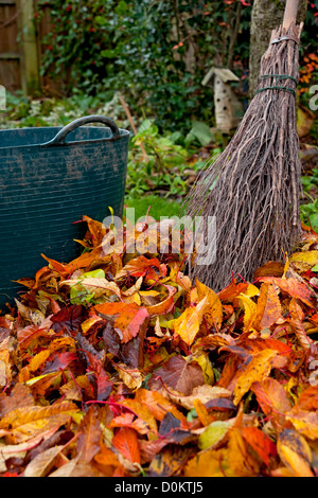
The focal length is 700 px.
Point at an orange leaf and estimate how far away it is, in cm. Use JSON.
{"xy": [89, 436], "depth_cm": 121.6}
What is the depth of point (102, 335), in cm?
141.6
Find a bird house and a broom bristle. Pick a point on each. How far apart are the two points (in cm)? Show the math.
Bird house: pixel (224, 98), depth ≈ 273.8 cm
Broom bristle: pixel (254, 179), depth ≈ 155.0 cm
Gap across the image ≈ 44.1 cm
Depth gap = 273.8 − 155.0 = 118.8 cm
Straight-line distance = √(gap across the image² + depth gap²) = √(44.1² + 118.8²) = 126.7 cm
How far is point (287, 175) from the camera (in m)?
1.56
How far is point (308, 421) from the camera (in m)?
1.20
